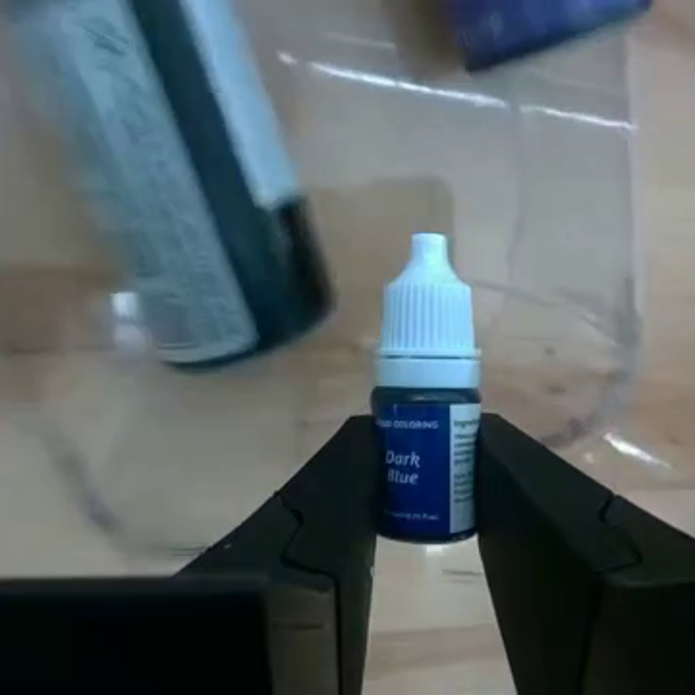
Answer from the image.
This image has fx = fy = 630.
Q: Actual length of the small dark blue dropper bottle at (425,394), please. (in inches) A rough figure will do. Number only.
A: 2
